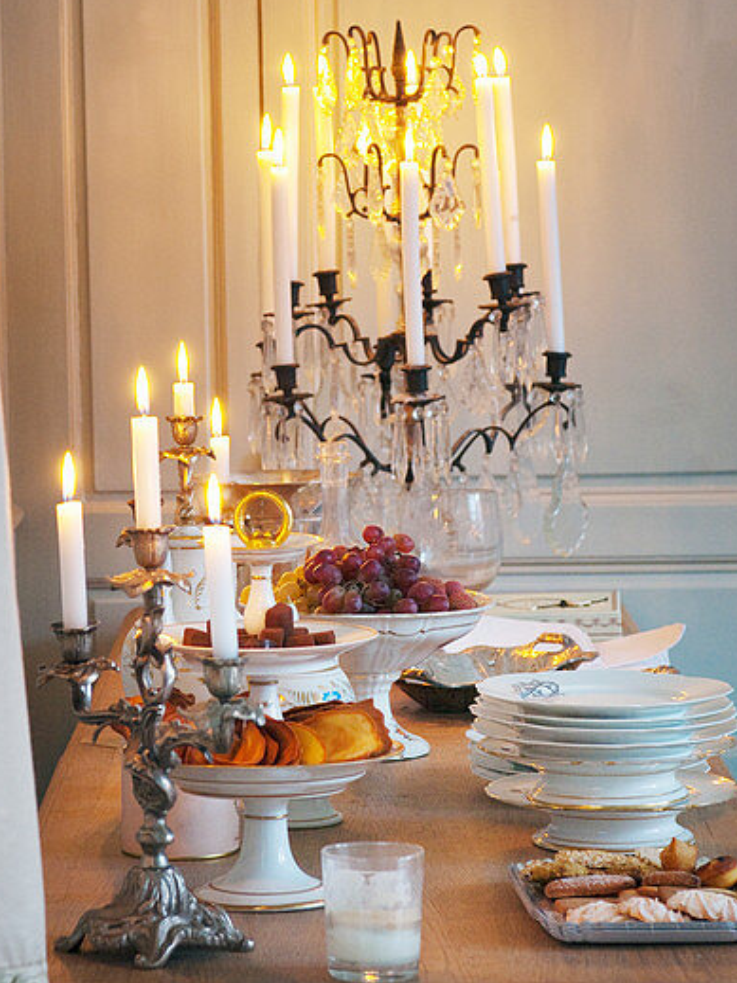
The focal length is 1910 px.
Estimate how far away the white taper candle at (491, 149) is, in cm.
269.3
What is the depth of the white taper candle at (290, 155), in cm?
303.2
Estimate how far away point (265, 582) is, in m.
2.34
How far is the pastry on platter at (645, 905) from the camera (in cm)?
156.5
